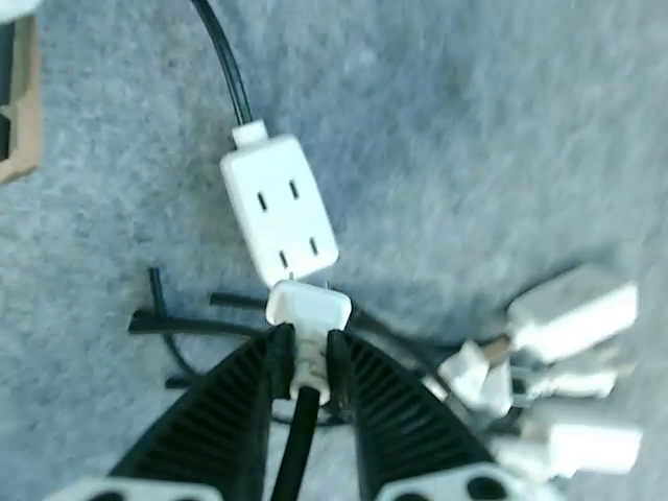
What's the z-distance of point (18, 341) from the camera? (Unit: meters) 0.17 m
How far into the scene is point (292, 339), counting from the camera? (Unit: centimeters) 13 cm
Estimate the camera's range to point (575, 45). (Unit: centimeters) 21 cm
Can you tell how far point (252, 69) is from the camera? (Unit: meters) 0.17 m
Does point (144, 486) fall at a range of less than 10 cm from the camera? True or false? true
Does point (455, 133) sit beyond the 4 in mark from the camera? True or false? true
